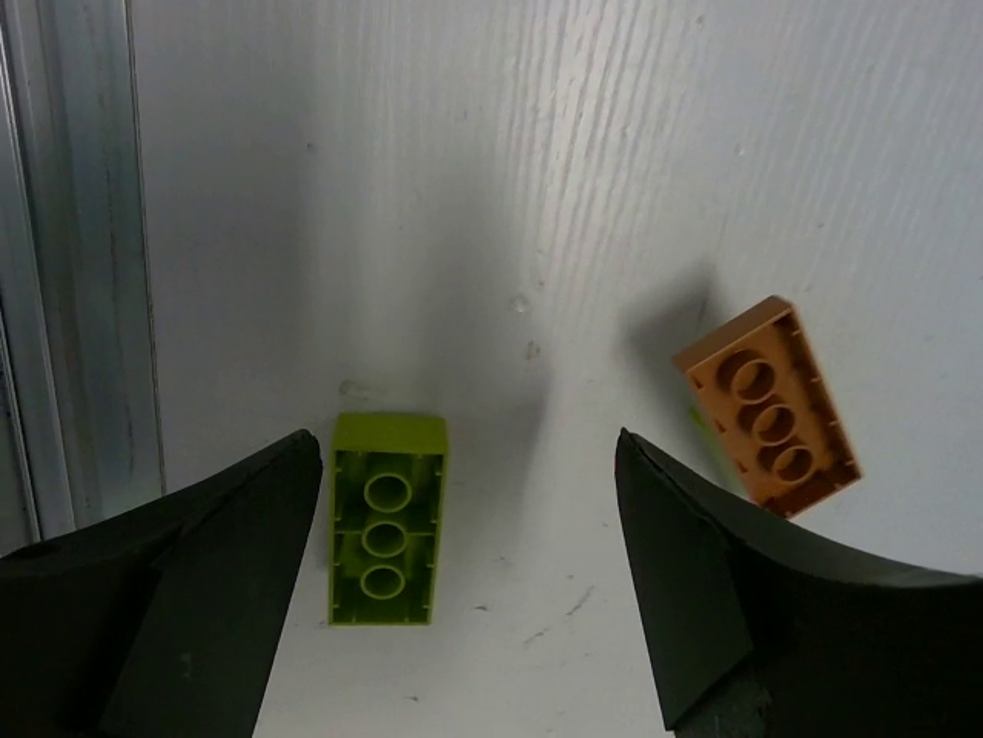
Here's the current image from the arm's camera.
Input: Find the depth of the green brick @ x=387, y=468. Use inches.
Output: Close to 6.6 in.
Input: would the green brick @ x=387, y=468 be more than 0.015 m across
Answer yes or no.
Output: yes
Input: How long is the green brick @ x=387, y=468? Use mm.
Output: I'd say 65 mm.
